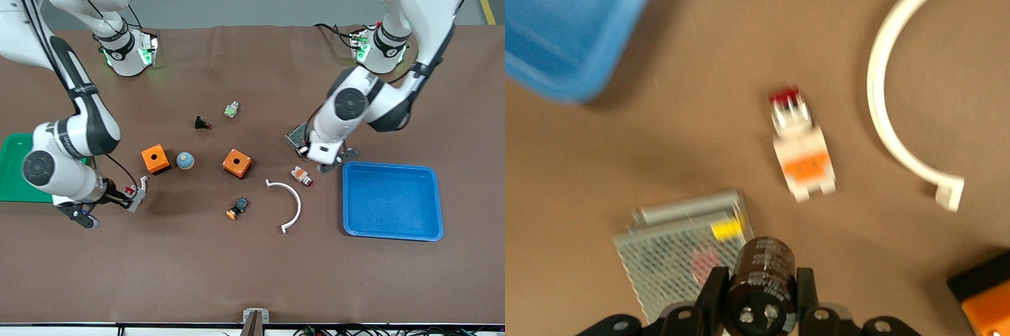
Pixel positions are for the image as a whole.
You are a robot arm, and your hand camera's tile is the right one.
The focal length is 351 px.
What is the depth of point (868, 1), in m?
0.253
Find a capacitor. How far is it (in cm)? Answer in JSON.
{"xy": [760, 286], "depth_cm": 13.5}
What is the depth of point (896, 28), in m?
0.235
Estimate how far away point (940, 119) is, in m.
0.278
